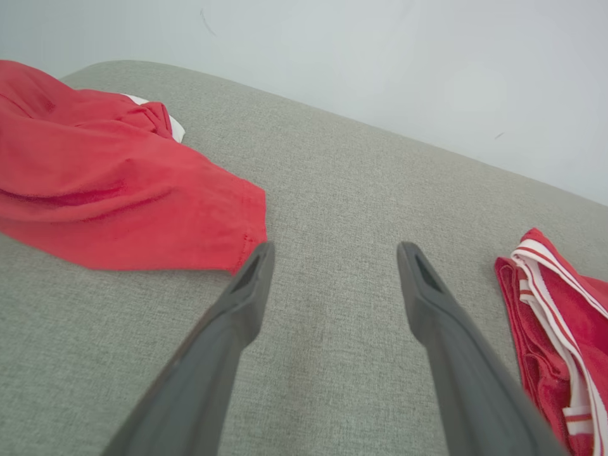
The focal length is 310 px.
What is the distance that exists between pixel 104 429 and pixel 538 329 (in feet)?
0.873

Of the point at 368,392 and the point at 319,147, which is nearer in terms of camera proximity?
the point at 368,392

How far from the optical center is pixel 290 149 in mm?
310

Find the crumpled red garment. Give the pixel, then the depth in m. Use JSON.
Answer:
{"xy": [66, 189], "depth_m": 0.180}

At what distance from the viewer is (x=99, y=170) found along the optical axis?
0.608ft

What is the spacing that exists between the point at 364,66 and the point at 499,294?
17.26 inches

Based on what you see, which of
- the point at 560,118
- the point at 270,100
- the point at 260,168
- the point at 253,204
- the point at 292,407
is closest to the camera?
the point at 292,407

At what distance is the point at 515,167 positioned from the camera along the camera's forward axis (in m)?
0.597

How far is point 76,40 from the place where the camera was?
56.5 centimetres

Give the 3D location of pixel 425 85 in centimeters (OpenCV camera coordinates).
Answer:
(21.3, -25.2, 52.2)

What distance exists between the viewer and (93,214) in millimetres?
177

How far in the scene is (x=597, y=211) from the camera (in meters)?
0.411

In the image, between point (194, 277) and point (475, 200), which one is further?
point (475, 200)

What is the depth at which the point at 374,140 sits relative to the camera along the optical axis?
379 mm

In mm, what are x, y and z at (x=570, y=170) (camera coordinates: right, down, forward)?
(549, -118, 581)

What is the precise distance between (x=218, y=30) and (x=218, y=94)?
0.747 feet

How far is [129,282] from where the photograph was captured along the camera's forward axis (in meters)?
0.190

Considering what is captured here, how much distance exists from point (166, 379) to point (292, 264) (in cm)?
15.4
